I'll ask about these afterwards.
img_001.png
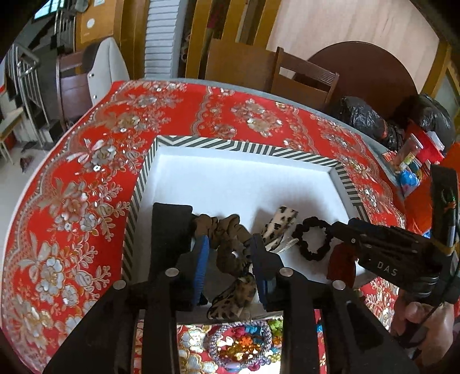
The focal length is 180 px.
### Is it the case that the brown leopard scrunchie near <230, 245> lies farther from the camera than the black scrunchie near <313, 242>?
No.

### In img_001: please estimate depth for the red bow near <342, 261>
Approximately 168 mm.

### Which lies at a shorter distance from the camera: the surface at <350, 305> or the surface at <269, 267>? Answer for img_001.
The surface at <350, 305>.

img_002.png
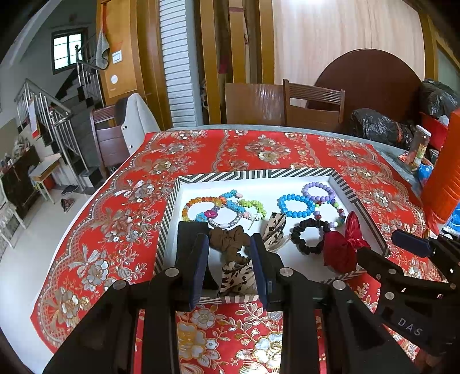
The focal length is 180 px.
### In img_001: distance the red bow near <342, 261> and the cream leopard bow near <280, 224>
Approximately 93 mm.

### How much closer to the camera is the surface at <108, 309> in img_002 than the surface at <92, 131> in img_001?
215 mm.

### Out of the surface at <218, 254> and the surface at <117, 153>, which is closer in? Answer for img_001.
The surface at <218, 254>.

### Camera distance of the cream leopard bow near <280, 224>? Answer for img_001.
Approximately 186 mm.

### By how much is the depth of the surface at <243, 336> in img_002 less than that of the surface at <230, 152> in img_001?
111 mm.

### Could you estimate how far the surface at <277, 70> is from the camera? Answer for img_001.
Approximately 707 mm.

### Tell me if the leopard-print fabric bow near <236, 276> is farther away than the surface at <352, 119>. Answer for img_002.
No.

